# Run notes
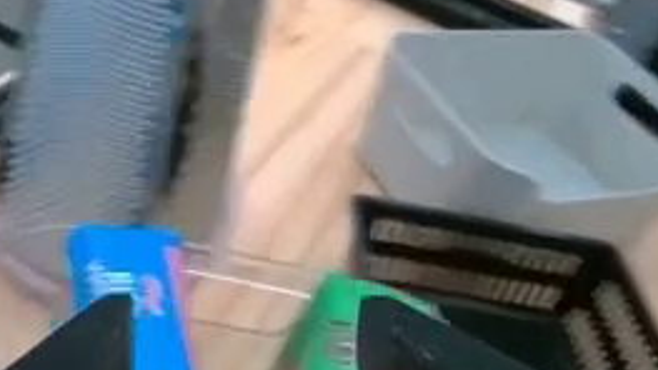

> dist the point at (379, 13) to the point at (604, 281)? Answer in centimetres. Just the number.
34.4
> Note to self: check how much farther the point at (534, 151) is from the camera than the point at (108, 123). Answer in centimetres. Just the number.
29.7
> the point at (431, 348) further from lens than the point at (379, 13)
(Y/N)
N.
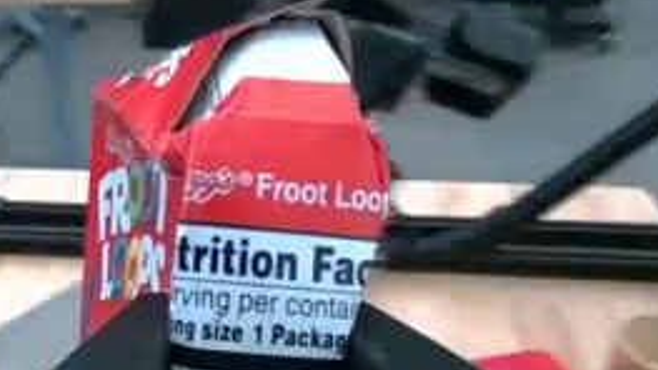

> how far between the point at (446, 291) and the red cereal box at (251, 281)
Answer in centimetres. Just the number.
67.5
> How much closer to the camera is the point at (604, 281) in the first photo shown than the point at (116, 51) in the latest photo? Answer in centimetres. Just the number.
319.7
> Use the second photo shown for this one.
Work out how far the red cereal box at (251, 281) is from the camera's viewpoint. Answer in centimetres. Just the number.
9.4
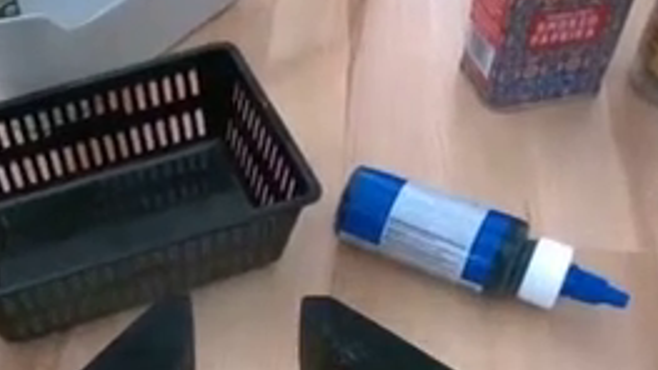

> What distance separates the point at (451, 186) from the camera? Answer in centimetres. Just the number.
41.2
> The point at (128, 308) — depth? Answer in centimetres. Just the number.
35.0
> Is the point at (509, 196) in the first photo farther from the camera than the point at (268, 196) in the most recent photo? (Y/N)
Y.
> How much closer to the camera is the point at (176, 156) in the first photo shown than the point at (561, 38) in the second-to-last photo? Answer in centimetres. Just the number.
380.8
